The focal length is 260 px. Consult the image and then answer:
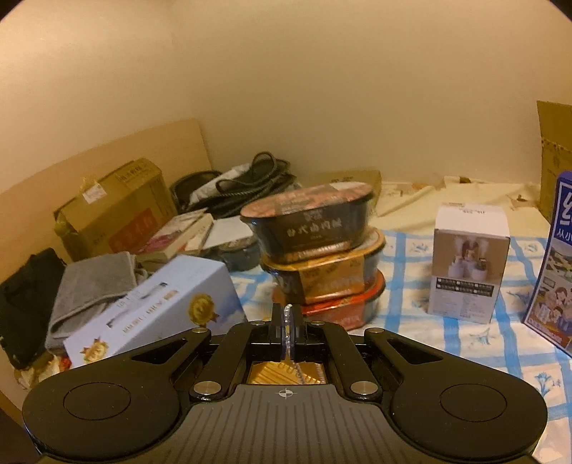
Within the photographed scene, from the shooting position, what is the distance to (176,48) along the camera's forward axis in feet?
3.789

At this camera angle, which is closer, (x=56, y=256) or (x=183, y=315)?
(x=183, y=315)

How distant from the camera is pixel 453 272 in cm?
39.0

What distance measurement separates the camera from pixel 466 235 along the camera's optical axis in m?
0.351

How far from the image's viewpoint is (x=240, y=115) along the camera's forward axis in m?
1.264

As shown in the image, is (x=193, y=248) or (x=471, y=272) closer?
(x=471, y=272)

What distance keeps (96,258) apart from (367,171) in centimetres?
108.8

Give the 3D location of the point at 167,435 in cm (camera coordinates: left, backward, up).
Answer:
(2.3, -4.0, -3.7)

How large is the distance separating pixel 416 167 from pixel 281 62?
2.619ft

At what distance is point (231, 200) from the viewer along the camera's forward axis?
1031mm

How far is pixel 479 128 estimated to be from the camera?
0.840 m

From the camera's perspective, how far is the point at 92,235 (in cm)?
66.1

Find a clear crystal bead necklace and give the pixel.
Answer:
[287,323]

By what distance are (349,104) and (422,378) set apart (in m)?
1.217

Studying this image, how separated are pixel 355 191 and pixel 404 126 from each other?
85.5 centimetres

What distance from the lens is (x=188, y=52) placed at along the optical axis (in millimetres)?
1152

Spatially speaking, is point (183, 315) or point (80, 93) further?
point (80, 93)

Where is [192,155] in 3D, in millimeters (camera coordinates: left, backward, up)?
(510, -1359, 506)
